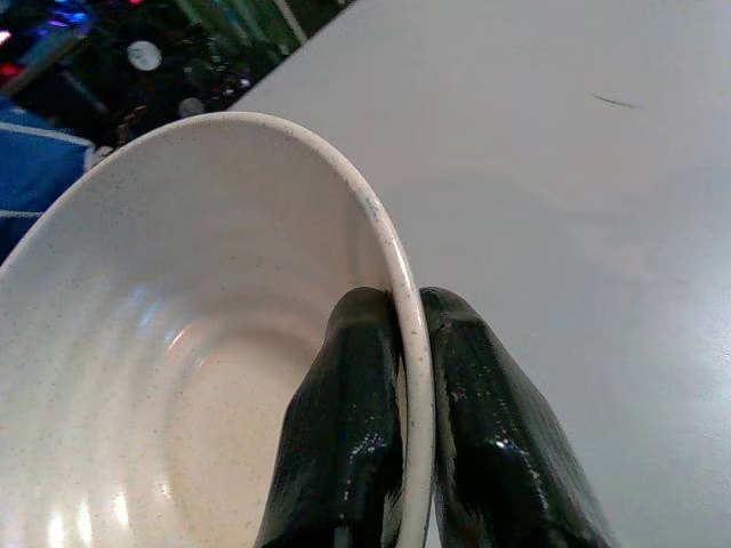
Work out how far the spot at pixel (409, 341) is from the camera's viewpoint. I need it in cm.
The distance from the camera to the spot at pixel (409, 341) is 7.3 centimetres.
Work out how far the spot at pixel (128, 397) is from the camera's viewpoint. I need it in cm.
The distance from the camera to the spot at pixel (128, 397) is 15.9 centimetres.
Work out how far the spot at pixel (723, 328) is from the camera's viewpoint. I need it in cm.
The distance from the camera to the spot at pixel (723, 328) is 14.8 centimetres.
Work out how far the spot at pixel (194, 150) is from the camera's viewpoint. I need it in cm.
The distance from the camera to the spot at pixel (194, 150) is 13.3 centimetres.
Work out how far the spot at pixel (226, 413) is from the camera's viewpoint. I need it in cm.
The distance from the camera to the spot at pixel (226, 413) is 14.9 centimetres.
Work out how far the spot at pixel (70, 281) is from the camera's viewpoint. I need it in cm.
The distance from the camera to the spot at pixel (70, 281) is 15.5 centimetres.
